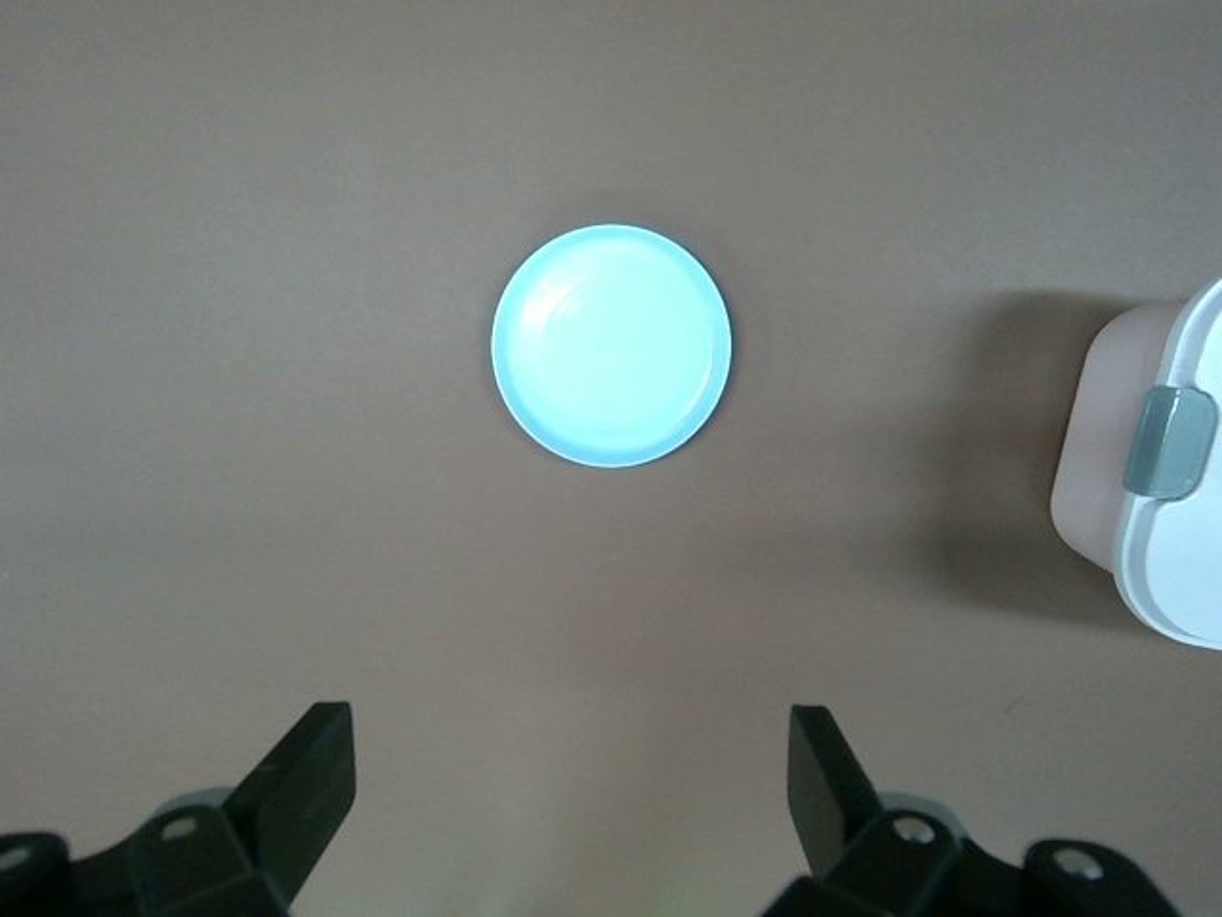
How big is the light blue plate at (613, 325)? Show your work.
Actual size ~ 18.5 cm
Edge pixels: (611, 226), (611, 467)
Size in the image = 467 - 226 = 241 px
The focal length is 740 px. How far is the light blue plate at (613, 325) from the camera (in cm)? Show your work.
Depth = focal length * actual size / size in the image = 740 * 18.5 / 241 = 56.8 cm
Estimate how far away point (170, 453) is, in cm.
62.6
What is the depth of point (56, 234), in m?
0.60
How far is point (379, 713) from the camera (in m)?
0.65
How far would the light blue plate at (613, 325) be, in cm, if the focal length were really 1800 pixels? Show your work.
Depth = focal length * actual size / size in the image = 1800 * 18.5 / 241 = 138.2 cm
